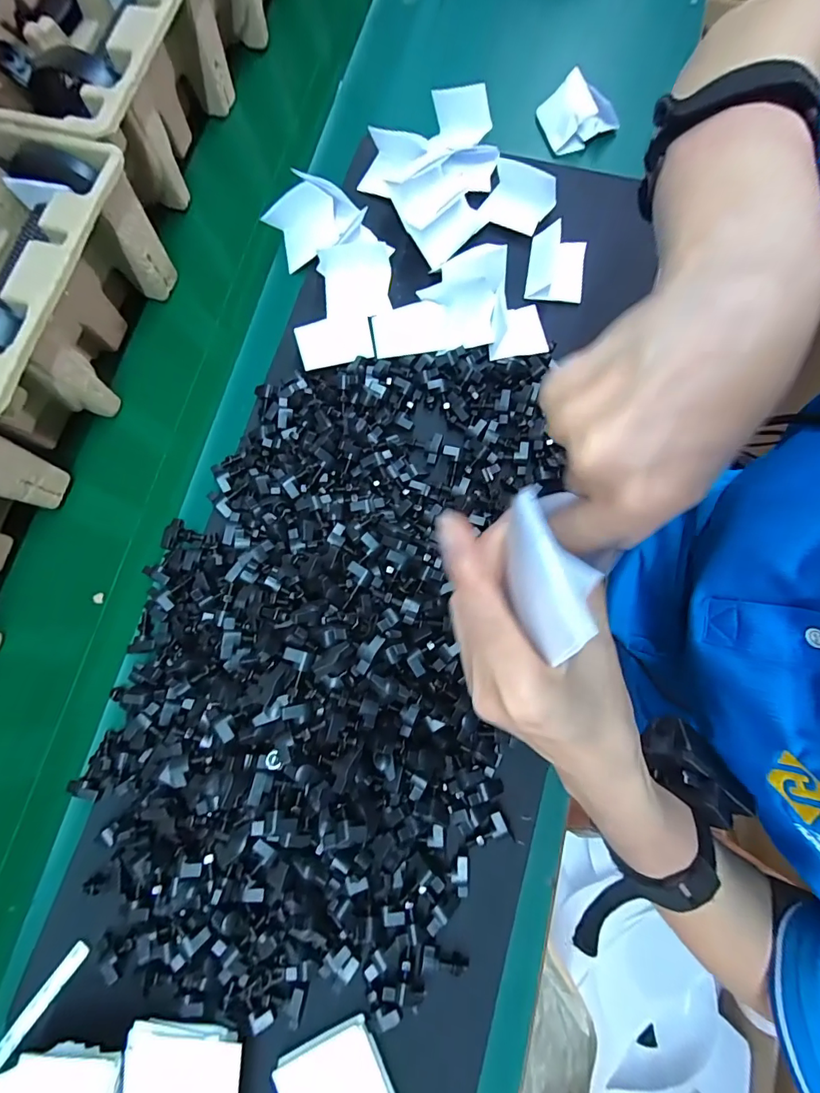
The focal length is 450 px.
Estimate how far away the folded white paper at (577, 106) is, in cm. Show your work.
Edges: (575, 67), (611, 132)
Real span ≈ 7.2 cm
Span in the image = √((611 - 575)² + (132 - 67)²) = 74 px
Distance = focal length · real span / span in the image = 450 · 7.2 / 74 = 43.8 cm
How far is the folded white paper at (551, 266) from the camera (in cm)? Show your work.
Edges: (558, 218), (558, 302)
Real span ≈ 7.4 cm
Span in the image = 302 - 218 = 84 px
Distance = focal length · real span / span in the image = 450 · 7.4 / 84 = 39.6 cm
